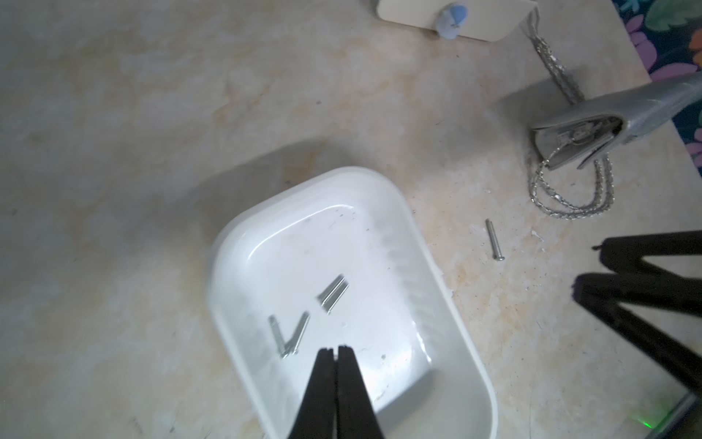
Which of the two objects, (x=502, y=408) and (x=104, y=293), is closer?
(x=104, y=293)

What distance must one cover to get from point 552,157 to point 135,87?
45.5 cm

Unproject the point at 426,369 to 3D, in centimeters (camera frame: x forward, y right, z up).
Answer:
(24.8, 8.5, -14.2)

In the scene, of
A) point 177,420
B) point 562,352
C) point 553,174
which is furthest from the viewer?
point 553,174

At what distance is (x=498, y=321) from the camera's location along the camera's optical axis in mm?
271

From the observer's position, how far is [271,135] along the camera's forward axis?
0.824 feet

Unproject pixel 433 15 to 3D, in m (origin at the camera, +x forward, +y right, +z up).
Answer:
(0.280, 0.105, 0.218)

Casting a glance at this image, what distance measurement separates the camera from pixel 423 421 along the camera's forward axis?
22.9 cm

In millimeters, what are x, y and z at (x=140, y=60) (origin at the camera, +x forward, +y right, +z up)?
(239, -197, 145)

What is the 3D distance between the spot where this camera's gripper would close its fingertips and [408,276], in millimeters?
160

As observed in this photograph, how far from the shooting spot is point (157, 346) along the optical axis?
21.1 cm

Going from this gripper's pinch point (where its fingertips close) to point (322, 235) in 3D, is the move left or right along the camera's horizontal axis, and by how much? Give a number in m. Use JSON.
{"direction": "left", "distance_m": 0.021}

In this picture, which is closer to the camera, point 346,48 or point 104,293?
point 104,293

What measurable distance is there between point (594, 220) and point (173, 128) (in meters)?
0.498

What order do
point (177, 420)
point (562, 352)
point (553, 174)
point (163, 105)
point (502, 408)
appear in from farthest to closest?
point (553, 174)
point (562, 352)
point (502, 408)
point (163, 105)
point (177, 420)

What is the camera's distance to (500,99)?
31.0 centimetres

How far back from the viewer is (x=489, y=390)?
197 millimetres

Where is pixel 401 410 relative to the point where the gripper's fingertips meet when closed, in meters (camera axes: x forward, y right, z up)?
(0.141, 0.057, -0.122)

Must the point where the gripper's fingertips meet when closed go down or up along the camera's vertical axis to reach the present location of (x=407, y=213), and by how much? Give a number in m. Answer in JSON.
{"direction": "up", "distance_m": 0.055}

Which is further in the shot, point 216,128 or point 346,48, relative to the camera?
point 346,48

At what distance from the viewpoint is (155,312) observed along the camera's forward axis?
0.214m

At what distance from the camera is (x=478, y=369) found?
195mm

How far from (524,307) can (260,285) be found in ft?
0.957

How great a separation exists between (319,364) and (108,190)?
254 mm

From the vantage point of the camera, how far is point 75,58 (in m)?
0.229

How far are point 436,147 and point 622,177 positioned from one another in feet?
0.900

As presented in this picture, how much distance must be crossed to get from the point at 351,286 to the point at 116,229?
0.218 metres
